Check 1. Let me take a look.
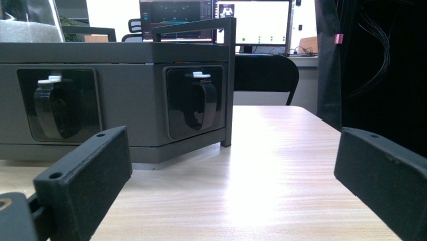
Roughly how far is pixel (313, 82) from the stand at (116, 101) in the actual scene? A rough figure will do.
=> 68 inches
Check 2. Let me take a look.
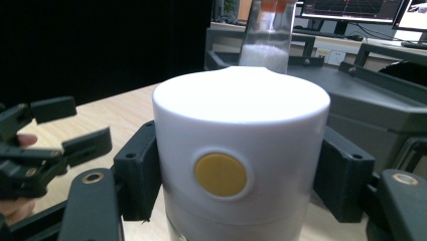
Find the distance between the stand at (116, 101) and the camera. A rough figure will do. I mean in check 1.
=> 7 inches
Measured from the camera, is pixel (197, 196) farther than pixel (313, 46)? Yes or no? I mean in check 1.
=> no
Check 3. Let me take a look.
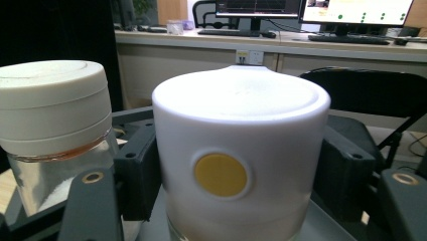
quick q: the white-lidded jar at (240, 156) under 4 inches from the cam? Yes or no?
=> yes
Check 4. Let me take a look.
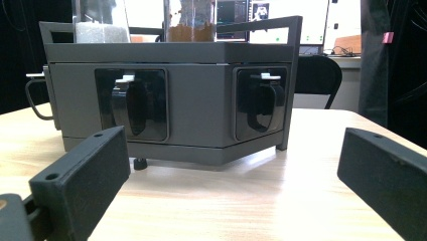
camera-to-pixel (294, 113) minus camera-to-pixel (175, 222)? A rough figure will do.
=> 10 inches
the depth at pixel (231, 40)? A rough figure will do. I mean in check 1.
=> 9 inches
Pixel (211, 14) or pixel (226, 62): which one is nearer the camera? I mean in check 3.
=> pixel (226, 62)
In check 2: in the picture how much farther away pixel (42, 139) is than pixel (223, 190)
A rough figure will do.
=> 11 inches
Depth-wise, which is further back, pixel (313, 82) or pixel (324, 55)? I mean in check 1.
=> pixel (313, 82)
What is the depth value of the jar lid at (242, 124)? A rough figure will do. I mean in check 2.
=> 2 inches
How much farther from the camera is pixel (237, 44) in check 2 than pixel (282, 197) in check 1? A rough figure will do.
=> 63 inches
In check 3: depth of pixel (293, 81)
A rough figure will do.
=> 3 inches
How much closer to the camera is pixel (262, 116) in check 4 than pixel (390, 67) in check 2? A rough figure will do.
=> 23 inches
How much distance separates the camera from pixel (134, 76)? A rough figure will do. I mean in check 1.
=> 7 inches
